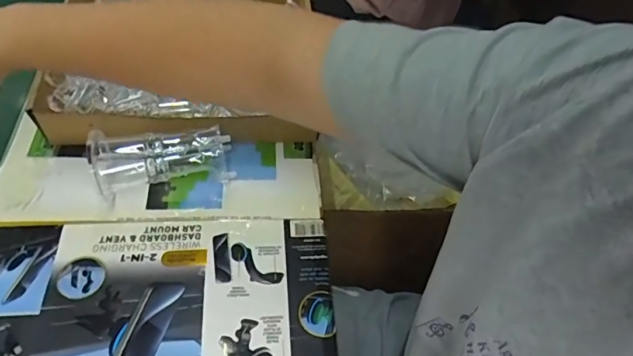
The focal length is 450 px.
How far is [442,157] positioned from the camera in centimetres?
29.2

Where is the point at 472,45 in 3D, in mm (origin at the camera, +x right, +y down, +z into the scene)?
(93, -79, 270)

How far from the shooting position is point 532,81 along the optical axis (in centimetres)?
23.2

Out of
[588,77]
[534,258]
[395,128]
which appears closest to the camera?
[588,77]

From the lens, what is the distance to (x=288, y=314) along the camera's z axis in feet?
1.354

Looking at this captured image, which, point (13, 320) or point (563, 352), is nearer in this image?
point (563, 352)

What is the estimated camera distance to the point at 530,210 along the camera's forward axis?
0.245m

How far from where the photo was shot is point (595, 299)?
232 millimetres

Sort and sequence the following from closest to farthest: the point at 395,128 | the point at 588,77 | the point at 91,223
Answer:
the point at 588,77 → the point at 395,128 → the point at 91,223

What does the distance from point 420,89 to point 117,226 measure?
1.094 ft

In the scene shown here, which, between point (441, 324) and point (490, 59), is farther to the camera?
point (441, 324)

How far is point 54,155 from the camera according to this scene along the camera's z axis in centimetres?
49.1

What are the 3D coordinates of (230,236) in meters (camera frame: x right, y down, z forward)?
(-0.087, 0.059, 0.455)

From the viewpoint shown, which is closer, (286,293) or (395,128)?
(395,128)

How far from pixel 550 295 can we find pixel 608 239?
0.046 m

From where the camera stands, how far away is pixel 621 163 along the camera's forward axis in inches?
8.22

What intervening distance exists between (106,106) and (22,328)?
23.1 cm

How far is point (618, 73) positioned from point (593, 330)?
13.1cm

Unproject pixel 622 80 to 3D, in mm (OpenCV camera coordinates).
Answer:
(142, -45, 208)

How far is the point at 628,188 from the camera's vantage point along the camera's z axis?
209mm

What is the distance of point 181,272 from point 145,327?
0.057 metres

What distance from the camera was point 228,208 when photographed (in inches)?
18.57

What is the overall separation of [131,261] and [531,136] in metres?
0.363
